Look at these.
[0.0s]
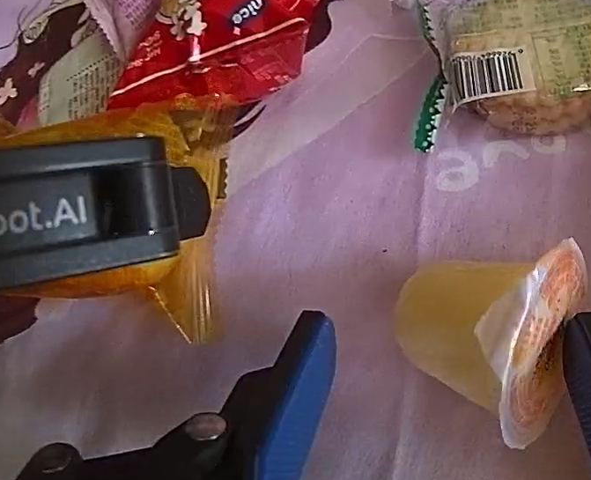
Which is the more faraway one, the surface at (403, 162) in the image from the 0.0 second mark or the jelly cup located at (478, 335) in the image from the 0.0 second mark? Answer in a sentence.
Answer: Of the surface at (403, 162) in the image from the 0.0 second mark and the jelly cup located at (478, 335) in the image from the 0.0 second mark, the one sitting further away is the surface at (403, 162) in the image from the 0.0 second mark.
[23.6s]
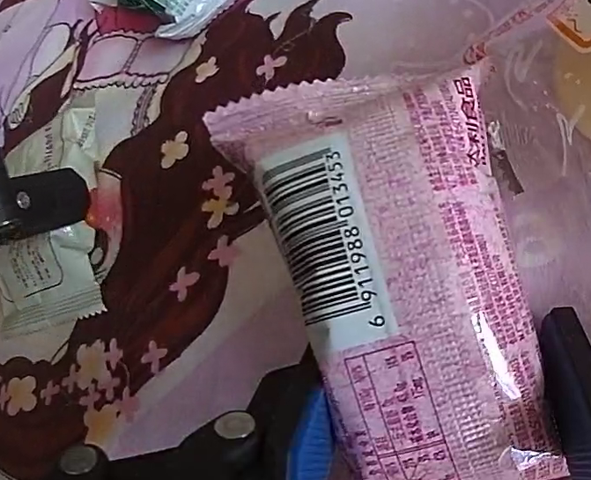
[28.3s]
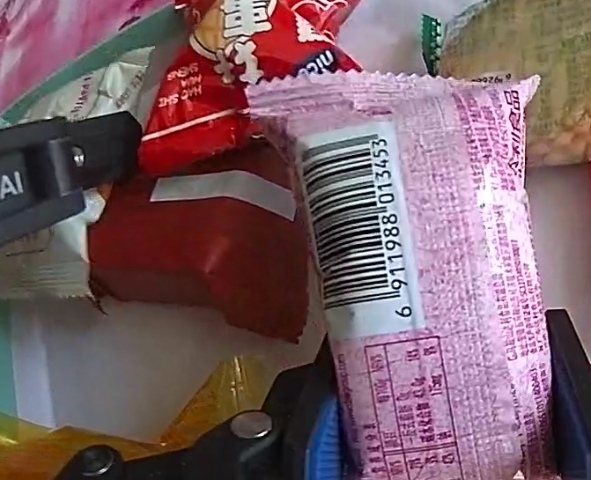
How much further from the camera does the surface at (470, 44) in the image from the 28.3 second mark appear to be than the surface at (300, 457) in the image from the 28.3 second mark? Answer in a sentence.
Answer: Relative to the camera, the surface at (470, 44) in the image from the 28.3 second mark is deeper than the surface at (300, 457) in the image from the 28.3 second mark by 0.057 m.
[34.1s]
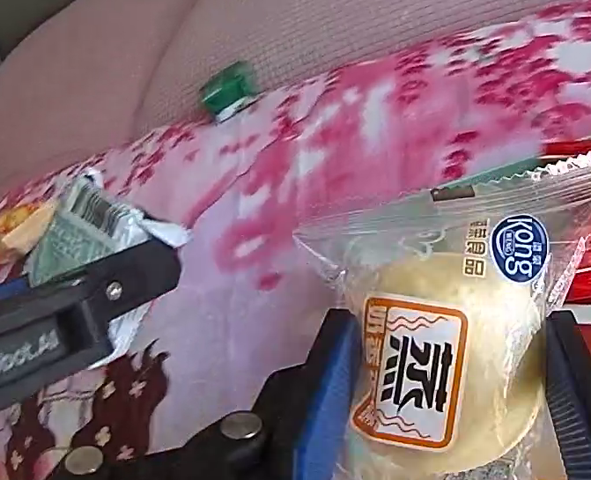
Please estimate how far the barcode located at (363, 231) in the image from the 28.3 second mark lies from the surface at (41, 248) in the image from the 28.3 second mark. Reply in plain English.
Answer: Straight-line distance, the barcode located at (363, 231) in the image from the 28.3 second mark to the surface at (41, 248) in the image from the 28.3 second mark: 0.107 m.
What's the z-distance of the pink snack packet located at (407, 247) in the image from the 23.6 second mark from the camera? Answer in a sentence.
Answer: Judging by eye, the pink snack packet located at (407, 247) in the image from the 23.6 second mark is 0.094 m from the camera.
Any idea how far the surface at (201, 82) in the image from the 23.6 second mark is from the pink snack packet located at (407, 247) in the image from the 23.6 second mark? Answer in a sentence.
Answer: As the crow flies, the surface at (201, 82) in the image from the 23.6 second mark to the pink snack packet located at (407, 247) in the image from the 23.6 second mark is 0.122 m.
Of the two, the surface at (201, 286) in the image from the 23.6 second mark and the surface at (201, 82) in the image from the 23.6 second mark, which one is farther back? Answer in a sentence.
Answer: Given the surface at (201, 286) in the image from the 23.6 second mark and the surface at (201, 82) in the image from the 23.6 second mark, the farther one from the lens is the surface at (201, 82) in the image from the 23.6 second mark.
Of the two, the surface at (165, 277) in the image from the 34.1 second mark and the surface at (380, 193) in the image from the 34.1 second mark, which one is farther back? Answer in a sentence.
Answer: Between the surface at (165, 277) in the image from the 34.1 second mark and the surface at (380, 193) in the image from the 34.1 second mark, the object deeper in the scene is the surface at (380, 193) in the image from the 34.1 second mark.
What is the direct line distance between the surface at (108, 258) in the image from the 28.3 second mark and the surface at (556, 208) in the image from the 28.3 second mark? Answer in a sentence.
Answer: From the surface at (108, 258) in the image from the 28.3 second mark to the surface at (556, 208) in the image from the 28.3 second mark it is 0.128 m.
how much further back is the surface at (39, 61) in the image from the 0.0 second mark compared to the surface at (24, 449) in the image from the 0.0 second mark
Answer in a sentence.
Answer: With the surface at (24, 449) in the image from the 0.0 second mark set to zero depth, the surface at (39, 61) in the image from the 0.0 second mark sits at 0.090 m.
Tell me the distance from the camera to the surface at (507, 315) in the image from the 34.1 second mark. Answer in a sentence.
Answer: The estimated depth of the surface at (507, 315) in the image from the 34.1 second mark from the camera is 0.099 m.
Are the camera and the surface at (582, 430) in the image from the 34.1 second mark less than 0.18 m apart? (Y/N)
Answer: Y
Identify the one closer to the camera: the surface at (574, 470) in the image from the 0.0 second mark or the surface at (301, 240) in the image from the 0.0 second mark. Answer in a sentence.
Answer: The nearer to the camera, of the surface at (574, 470) in the image from the 0.0 second mark and the surface at (301, 240) in the image from the 0.0 second mark, is the surface at (574, 470) in the image from the 0.0 second mark.
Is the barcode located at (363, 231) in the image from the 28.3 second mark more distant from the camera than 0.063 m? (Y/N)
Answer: Y
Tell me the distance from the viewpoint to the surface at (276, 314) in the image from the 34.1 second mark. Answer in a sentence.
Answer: The surface at (276, 314) in the image from the 34.1 second mark sits 0.296 m from the camera.
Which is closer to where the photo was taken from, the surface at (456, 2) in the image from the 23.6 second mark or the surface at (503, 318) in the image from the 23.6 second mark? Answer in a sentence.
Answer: Between the surface at (503, 318) in the image from the 23.6 second mark and the surface at (456, 2) in the image from the 23.6 second mark, the nearer to the camera turns out to be the surface at (503, 318) in the image from the 23.6 second mark.
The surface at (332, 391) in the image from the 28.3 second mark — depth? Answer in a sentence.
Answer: The distance between the lens and the surface at (332, 391) in the image from the 28.3 second mark is 0.096 m.
